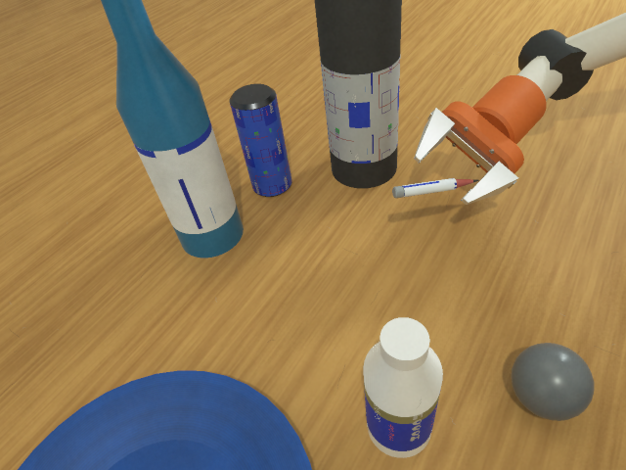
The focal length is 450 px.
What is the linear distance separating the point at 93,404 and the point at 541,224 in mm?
485

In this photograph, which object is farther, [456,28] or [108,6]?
[456,28]

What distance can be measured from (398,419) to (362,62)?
33.9 cm

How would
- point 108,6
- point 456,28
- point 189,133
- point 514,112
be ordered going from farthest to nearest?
1. point 456,28
2. point 514,112
3. point 189,133
4. point 108,6

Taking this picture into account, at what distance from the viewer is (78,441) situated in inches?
14.89

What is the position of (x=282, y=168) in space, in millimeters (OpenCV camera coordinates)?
(-37, -82, 563)

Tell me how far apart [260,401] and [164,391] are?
0.289ft

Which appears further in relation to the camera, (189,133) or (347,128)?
(347,128)

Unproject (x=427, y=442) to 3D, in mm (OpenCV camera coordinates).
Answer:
(91, 163, 356)

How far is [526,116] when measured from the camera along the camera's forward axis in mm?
455

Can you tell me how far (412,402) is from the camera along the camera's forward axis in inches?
11.27

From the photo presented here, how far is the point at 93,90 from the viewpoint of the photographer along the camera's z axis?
0.857 m

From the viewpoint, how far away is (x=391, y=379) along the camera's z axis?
0.284m

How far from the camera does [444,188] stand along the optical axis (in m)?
0.443

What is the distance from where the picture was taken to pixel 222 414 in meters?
0.383

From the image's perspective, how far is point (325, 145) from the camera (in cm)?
65.6

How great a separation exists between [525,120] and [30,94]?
2.865ft

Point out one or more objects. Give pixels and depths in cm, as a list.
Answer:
- marker (429,187): 43.9 cm
- can (261,138): 52.1 cm
- ball (553,381): 32.8 cm
- bottle (401,389): 28.4 cm
